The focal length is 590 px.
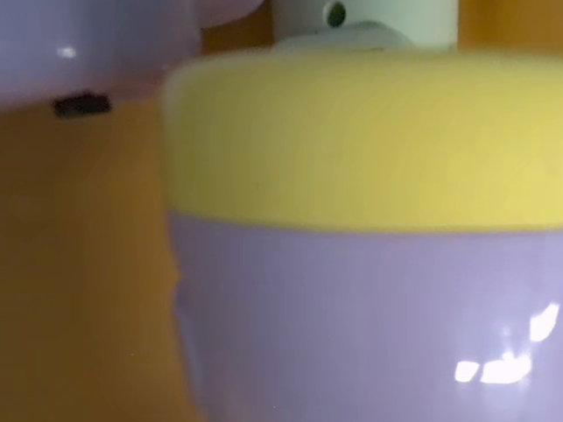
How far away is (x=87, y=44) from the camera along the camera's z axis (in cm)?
6.8

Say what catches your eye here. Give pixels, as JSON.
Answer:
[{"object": "lilac flashlight", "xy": [411, 354]}]

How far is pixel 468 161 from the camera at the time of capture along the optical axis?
0.048 m

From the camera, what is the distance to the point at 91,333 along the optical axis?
122 mm

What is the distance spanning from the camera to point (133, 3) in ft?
0.230

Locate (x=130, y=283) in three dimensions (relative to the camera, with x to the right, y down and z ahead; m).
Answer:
(-0.029, 0.014, 0.125)

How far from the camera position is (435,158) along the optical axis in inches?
1.88

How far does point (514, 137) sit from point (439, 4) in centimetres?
6.9

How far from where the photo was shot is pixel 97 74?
69 millimetres

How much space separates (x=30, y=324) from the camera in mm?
120

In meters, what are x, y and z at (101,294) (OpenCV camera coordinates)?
(-0.034, 0.016, 0.123)

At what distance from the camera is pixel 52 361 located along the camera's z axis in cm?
12.0
